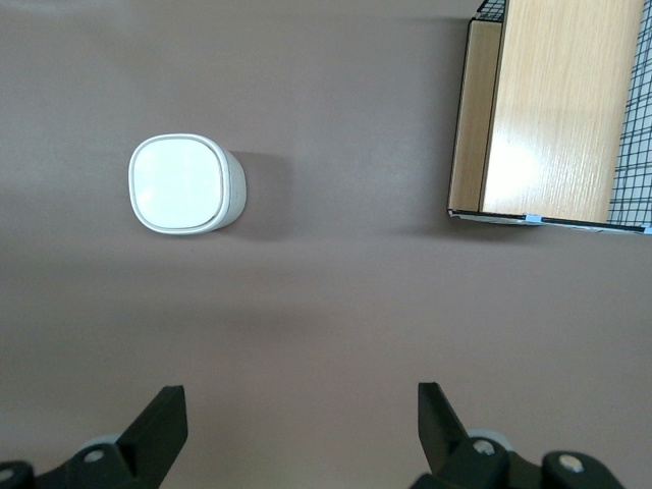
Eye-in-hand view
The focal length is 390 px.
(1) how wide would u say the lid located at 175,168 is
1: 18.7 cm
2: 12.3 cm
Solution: 2
